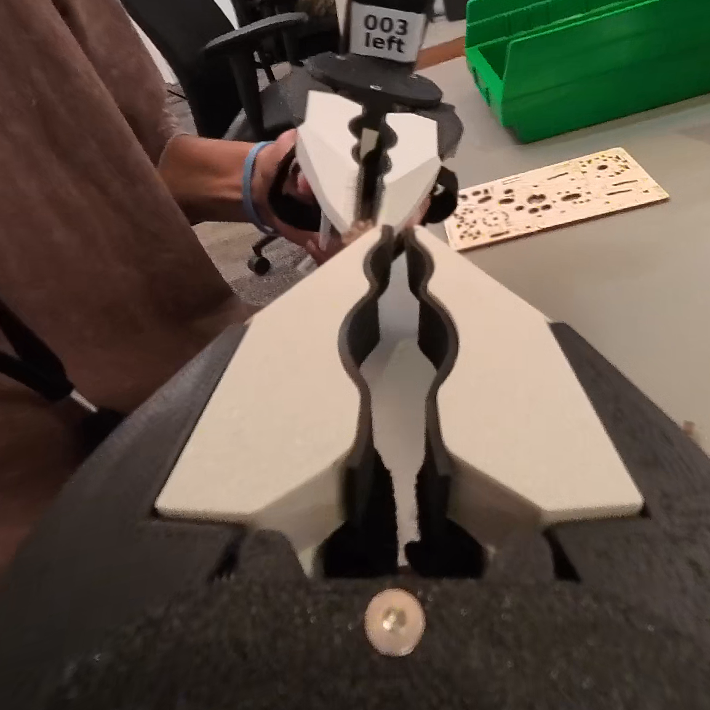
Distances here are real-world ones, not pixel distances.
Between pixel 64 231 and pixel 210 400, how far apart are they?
0.240 meters

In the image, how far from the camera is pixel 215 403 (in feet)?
0.273

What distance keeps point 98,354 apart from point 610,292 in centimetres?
30.1

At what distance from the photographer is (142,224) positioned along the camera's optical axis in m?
0.316

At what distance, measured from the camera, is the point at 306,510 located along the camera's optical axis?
72mm

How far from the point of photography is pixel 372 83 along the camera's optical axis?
0.234 m

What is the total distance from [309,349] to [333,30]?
1754 mm

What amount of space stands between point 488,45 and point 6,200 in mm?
540

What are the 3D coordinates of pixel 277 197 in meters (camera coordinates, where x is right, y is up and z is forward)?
(-0.046, 0.096, 0.293)

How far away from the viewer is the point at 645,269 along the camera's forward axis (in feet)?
0.985

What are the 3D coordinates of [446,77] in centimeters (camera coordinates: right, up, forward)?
(13.2, 40.0, 65.1)

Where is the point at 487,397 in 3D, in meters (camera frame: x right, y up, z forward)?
(0.022, -0.006, 0.080)

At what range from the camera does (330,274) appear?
0.359ft

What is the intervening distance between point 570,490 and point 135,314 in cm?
29.8

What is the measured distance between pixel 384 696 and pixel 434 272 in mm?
77

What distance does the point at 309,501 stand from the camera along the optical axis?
72mm

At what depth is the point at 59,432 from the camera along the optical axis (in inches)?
9.70

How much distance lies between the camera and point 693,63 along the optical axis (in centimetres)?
38.7
